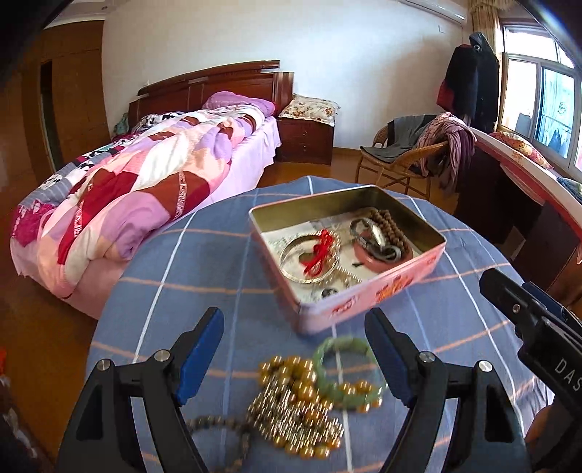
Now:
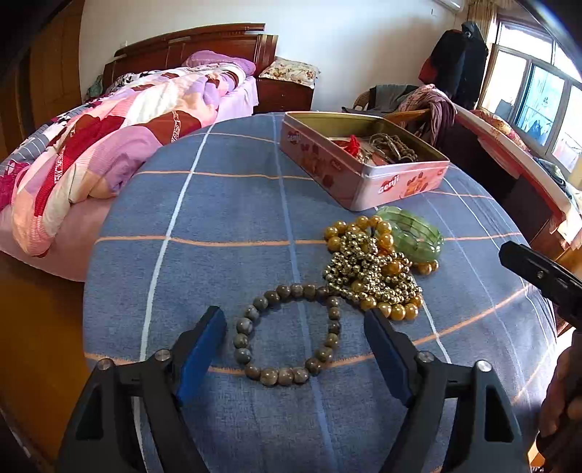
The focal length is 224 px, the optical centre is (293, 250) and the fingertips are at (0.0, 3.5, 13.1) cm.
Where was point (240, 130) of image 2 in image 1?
[216, 222]
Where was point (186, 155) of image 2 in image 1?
[161, 260]
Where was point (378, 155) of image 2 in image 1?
[360, 245]
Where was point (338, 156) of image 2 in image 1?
[283, 286]
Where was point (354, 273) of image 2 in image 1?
[269, 415]
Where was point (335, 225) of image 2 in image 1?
[271, 360]
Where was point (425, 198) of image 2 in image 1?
[409, 295]
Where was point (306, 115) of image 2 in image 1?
[277, 205]
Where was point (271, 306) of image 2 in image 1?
[199, 428]
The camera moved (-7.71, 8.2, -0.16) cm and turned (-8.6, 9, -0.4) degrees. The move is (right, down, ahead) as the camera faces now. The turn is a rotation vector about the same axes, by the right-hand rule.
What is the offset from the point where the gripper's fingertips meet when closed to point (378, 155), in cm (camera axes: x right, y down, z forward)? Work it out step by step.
Same point in image 1: (360, 245)
Lens distortion: too large to triangulate
Depth: about 26.9 cm
Right of the camera: about 11.6 cm
Down from the camera: about -12.9 cm
From the fingertips = (right, down, depth) - fingertips = (11.6, -12.9, 26.9) - (0.0, 3.5, 13.1) = (11.6, -16.4, 13.8) cm
Would the fingertips close on that exact spot? no
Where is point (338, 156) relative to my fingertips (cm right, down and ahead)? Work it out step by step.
Same point in image 1: (283, 286)
Lens distortion: too large to triangulate
Depth: about 18.3 cm
Right of the camera: about 4.0 cm
Down from the camera: about -8.3 cm
From the fingertips = (right, down, depth) - fingertips = (4.0, -8.3, 18.3) - (0.0, 3.5, 13.1) = (4.0, -11.8, 5.2) cm
Would the fingertips close on that exact spot? no
